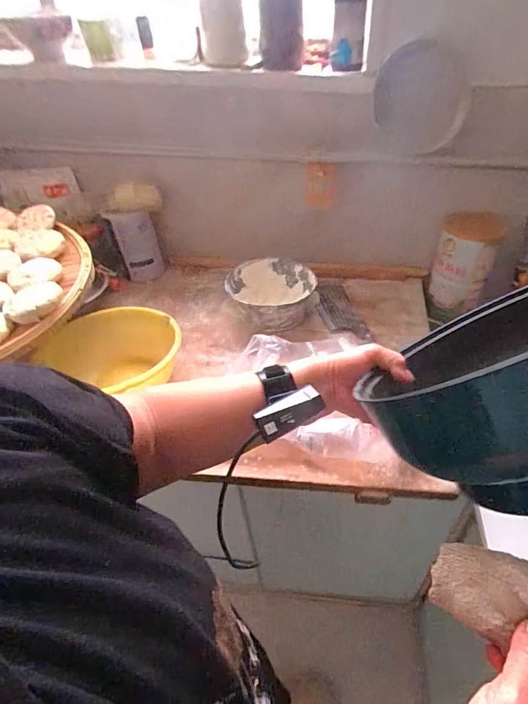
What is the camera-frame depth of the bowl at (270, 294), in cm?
84.8
